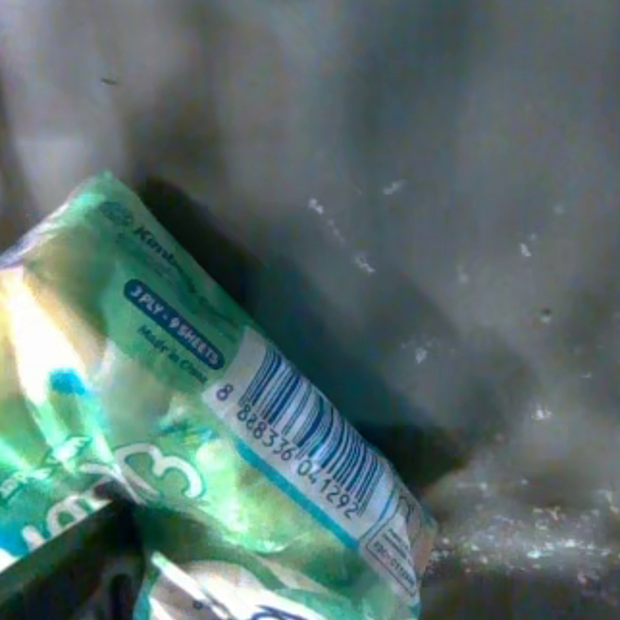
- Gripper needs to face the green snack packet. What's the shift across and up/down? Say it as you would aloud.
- Four centimetres left, three centimetres up
